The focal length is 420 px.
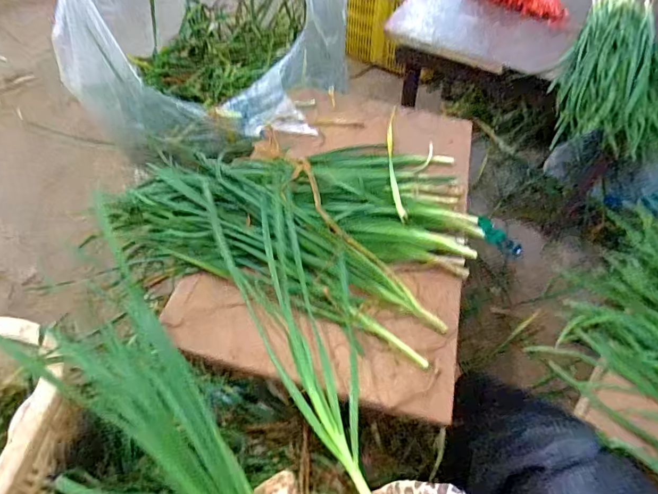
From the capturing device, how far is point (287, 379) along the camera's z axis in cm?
37.5

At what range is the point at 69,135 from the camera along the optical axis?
118.0cm

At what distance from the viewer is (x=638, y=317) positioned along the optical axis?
461mm

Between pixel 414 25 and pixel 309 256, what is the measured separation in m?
0.614

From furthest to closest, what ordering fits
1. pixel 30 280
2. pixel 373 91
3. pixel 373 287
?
pixel 373 91
pixel 30 280
pixel 373 287

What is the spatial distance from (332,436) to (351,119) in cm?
55.0

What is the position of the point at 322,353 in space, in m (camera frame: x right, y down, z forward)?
(-0.006, 0.102, 0.403)

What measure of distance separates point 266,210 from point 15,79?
1274 millimetres

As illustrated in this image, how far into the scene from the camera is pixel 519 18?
2.947 feet

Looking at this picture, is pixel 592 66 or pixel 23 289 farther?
pixel 23 289

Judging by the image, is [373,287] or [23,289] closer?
[373,287]

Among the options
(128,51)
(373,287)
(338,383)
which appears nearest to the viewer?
(338,383)

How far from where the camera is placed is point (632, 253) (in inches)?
20.70

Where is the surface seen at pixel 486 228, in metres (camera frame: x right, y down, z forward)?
(0.405, -0.047, 1.075)

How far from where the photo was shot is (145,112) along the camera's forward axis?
69.4 cm

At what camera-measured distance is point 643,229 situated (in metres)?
0.547

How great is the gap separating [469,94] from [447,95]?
0.227 ft

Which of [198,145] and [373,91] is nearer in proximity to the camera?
[198,145]

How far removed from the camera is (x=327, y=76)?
2.725 feet

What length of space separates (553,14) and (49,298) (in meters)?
1.234

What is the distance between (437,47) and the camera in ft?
2.718

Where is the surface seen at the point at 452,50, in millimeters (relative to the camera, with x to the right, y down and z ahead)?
(240, -382, 816)

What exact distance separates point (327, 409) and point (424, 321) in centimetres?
19.1
